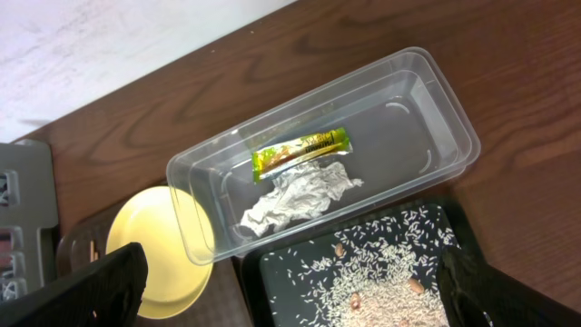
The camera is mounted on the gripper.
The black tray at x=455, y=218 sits 32.2 cm from the gripper's fingertips.
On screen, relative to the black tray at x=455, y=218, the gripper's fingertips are lower.
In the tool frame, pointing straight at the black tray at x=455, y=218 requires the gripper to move down.
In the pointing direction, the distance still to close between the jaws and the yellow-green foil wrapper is 29.4 cm.
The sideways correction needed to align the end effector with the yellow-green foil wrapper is 1.0 cm to the left.
